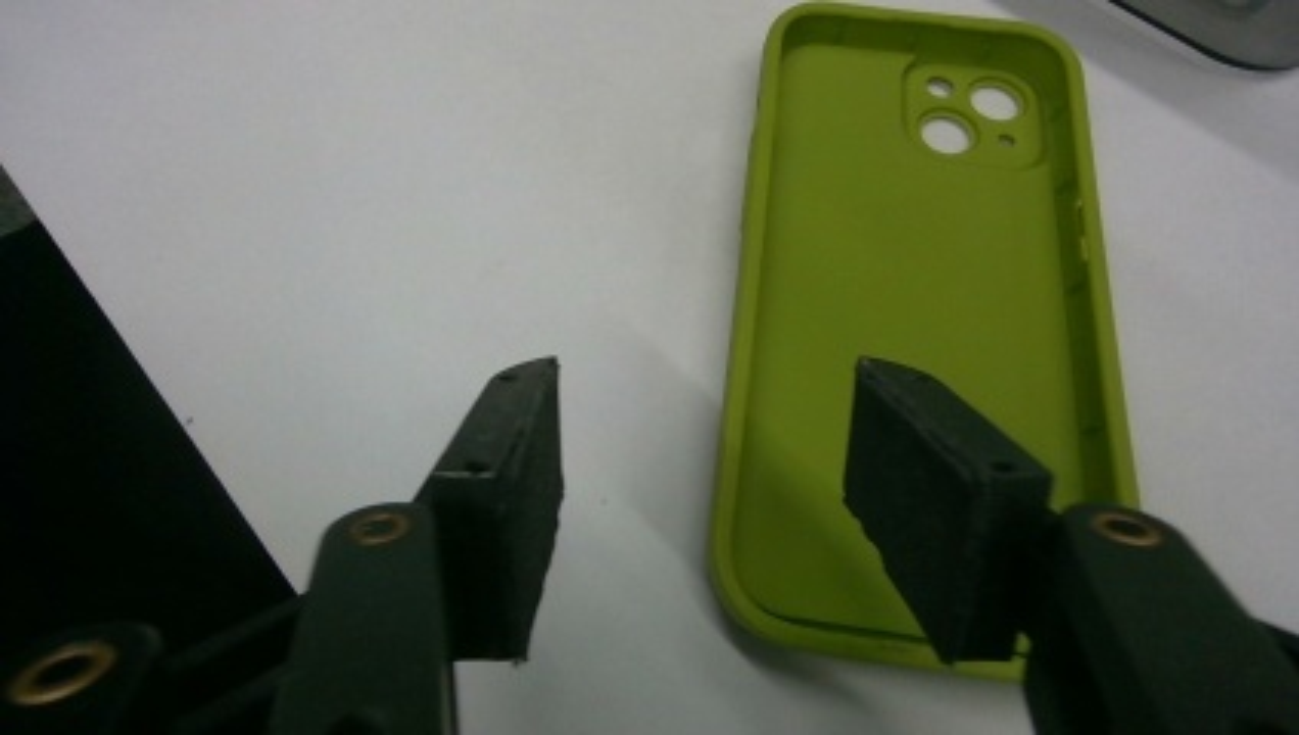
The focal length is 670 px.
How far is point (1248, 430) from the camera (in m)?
0.138
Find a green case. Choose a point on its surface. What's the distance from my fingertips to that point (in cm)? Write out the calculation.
Where the fingertips would meet: at (700, 417), depth ≈ 11.2 cm
Green case: at (923, 264), depth ≈ 15.4 cm
Ahead = object depth − fingertip depth = 15.4 − 11.2 = 4.2 cm
Right of the fingertips ≈ 5.5 cm
Down from the fingertips ≈ -3.2 cm
Straight-line distance = √(ahead² + right² + down²) = √(4.2² + 5.5² + (-3.2)²) = 7.6 cm
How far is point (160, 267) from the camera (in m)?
0.156
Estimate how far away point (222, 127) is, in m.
0.172
